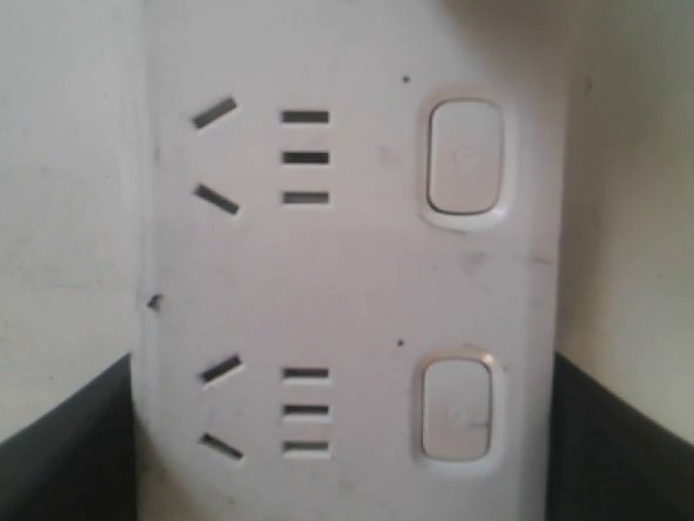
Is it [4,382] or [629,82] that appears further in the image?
[4,382]

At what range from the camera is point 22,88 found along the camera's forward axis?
0.114 m

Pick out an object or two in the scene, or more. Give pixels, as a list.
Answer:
- white power strip [351, 283]

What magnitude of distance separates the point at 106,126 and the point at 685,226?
0.113 meters

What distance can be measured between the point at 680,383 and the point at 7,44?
148mm

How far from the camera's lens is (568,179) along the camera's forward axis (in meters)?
0.109

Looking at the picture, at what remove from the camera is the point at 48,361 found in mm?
126

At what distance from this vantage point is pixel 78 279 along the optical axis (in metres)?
0.121

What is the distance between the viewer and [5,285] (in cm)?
12.4

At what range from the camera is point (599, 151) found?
0.107 meters

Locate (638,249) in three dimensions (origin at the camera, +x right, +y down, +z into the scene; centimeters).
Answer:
(5.5, -0.2, 11.0)

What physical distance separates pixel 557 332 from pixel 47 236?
10.6 cm

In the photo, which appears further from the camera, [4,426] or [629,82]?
[4,426]

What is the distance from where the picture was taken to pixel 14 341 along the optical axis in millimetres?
127

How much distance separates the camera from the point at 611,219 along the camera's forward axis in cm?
11.0

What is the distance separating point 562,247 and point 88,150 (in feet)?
0.314

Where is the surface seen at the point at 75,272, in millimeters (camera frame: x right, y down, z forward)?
(-57, 3, 121)
